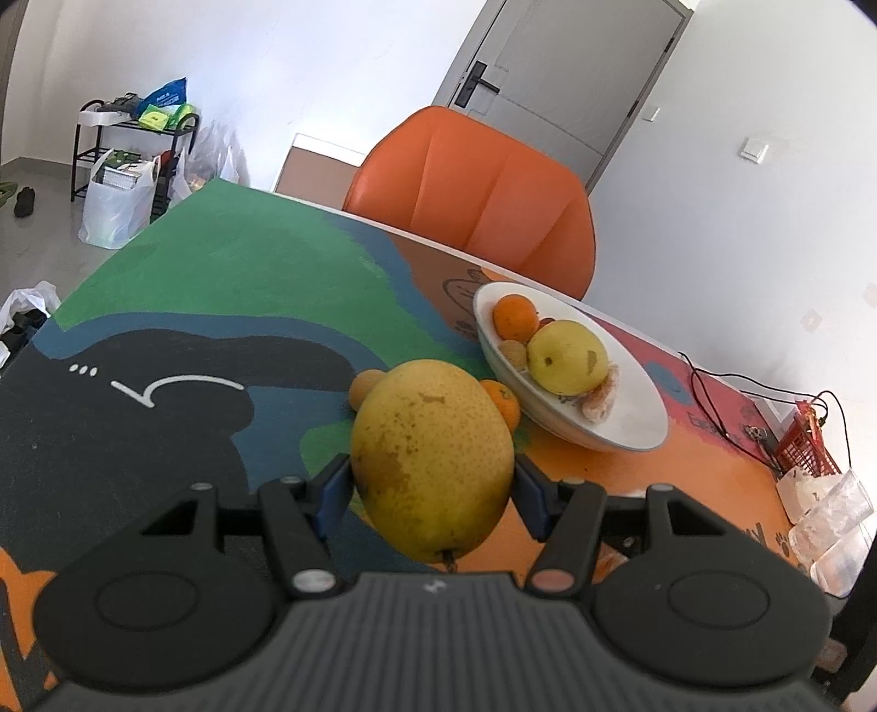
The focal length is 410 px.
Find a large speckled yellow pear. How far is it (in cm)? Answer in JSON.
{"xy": [433, 454], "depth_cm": 11.7}
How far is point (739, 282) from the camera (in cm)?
93.1
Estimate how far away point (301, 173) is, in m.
1.55
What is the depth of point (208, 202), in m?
0.34
